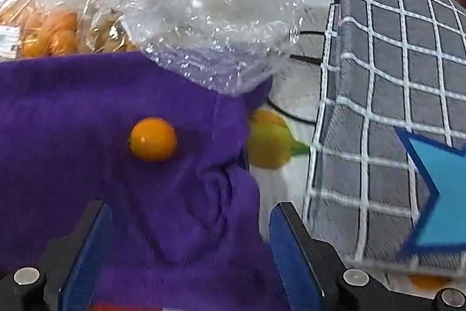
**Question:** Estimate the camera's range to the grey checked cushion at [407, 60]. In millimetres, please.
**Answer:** 276 mm

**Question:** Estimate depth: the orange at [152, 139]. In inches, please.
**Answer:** 9.7 in

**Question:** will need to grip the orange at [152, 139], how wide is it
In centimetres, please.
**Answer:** 3.4 cm

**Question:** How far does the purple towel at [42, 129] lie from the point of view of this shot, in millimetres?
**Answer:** 294 mm

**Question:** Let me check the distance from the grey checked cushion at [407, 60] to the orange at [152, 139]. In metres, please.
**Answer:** 0.240 m

